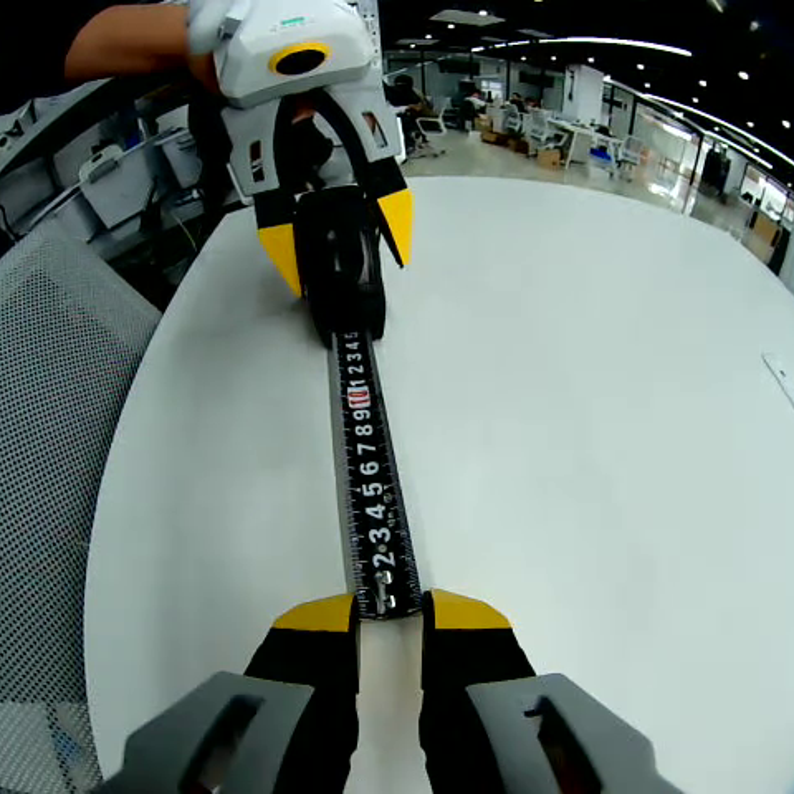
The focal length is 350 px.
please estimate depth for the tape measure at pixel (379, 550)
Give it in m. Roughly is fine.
It's about 0.13m away.
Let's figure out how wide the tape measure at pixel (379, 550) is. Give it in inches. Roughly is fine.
Maybe 1in.
